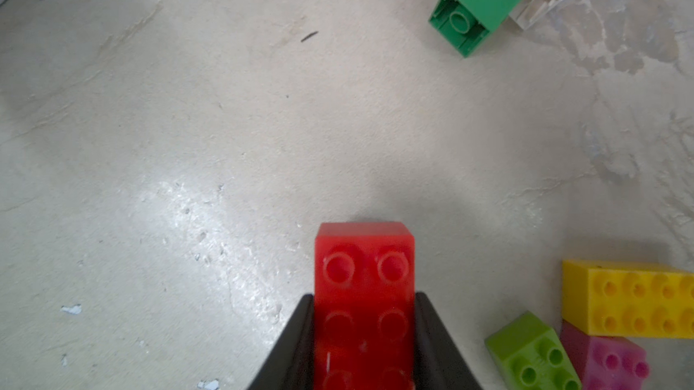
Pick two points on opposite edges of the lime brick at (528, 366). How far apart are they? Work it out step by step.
True size ~ 3.3 cm
Edge pixels: (505, 380), (563, 348)
Apparent size = sqrt((563 - 505)**2 + (380 - 348)**2) = 66 px
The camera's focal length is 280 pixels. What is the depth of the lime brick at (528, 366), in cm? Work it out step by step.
Depth = focal length * true size / apparent size = 280 * 3.3 / 66 = 14.0 cm
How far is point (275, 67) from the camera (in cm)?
16.2
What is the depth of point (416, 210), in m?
0.165
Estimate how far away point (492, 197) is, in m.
0.168
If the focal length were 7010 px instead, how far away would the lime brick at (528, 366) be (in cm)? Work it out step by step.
Depth = focal length * true size / apparent size = 7010 * 3.3 / 66 = 350.5 cm
